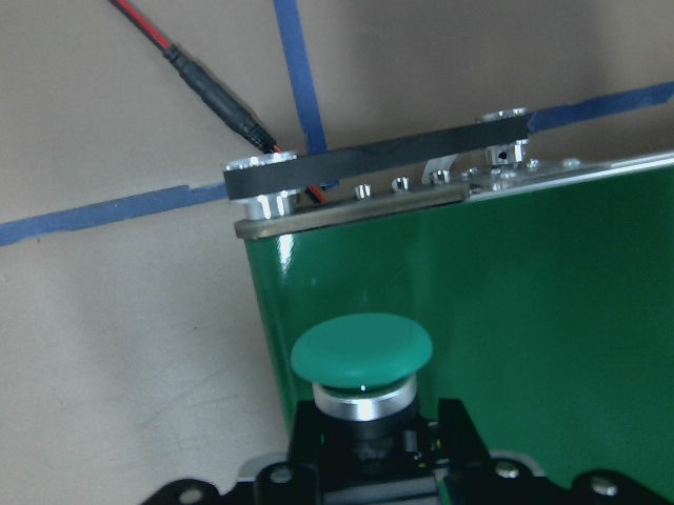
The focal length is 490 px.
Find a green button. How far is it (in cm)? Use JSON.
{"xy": [354, 351], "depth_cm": 14.2}
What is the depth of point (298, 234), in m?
0.166
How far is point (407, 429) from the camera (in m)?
0.139
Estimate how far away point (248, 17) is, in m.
0.216
